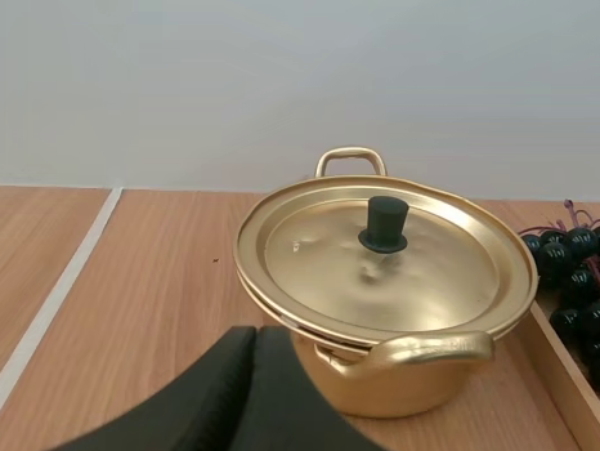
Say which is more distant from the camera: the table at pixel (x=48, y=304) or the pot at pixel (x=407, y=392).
the table
